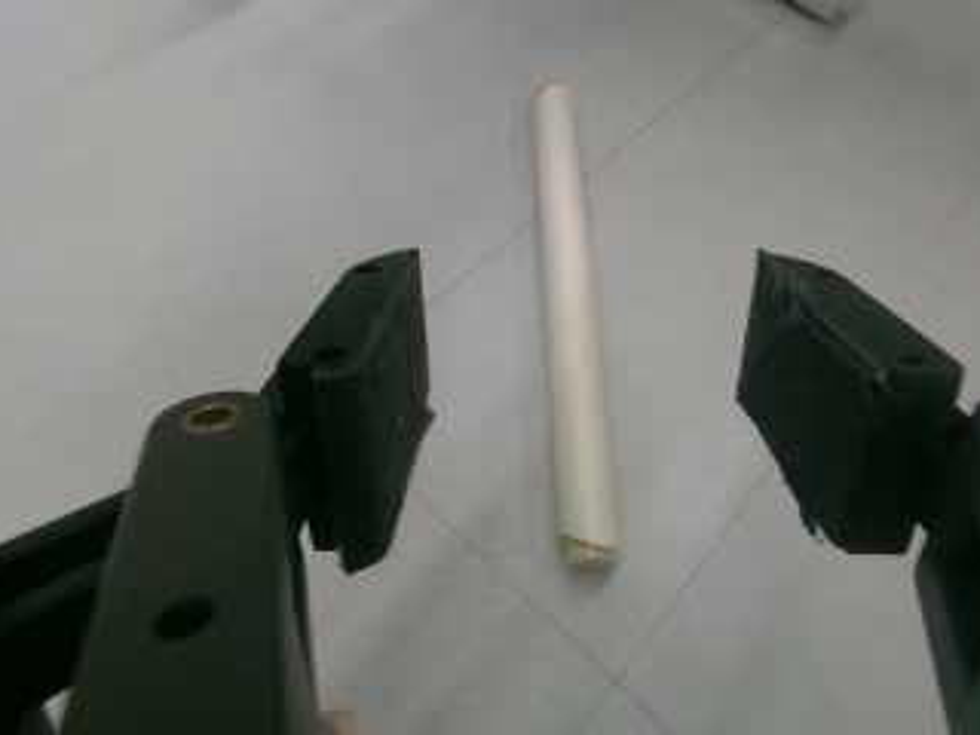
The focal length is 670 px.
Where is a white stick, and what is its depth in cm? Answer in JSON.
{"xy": [571, 323], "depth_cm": 16.9}
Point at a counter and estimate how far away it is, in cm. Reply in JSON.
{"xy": [124, 182], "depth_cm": 18.4}
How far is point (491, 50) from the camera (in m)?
0.223
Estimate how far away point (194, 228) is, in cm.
17.8
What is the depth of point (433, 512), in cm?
14.5
